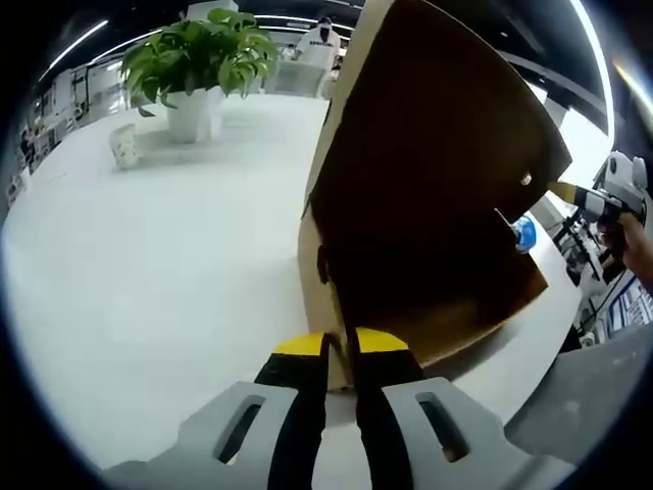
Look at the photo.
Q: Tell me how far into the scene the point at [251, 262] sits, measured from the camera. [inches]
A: I'd estimate 8.7 in.
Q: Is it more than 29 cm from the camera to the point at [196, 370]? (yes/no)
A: no
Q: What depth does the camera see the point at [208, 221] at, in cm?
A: About 24.3 cm from the camera.
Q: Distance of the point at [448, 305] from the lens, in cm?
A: Somewhere near 22.1 cm.
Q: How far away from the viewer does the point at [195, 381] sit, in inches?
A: The depth is 4.8 in.
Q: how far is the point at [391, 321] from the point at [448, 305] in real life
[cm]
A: Approximately 8.2 cm.
